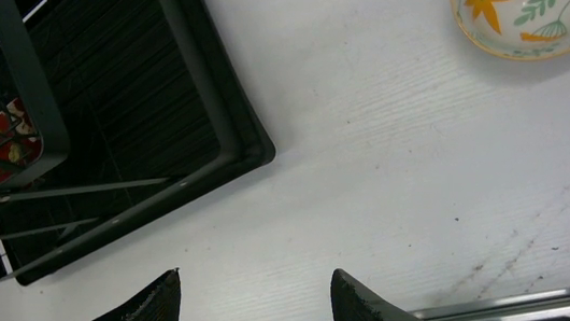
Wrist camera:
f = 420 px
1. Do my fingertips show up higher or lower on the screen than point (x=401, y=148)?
lower
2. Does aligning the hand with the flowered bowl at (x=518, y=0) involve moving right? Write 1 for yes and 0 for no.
1
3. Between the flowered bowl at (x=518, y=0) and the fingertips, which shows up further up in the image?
the flowered bowl at (x=518, y=0)
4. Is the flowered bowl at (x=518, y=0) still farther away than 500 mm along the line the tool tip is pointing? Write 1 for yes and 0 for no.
0
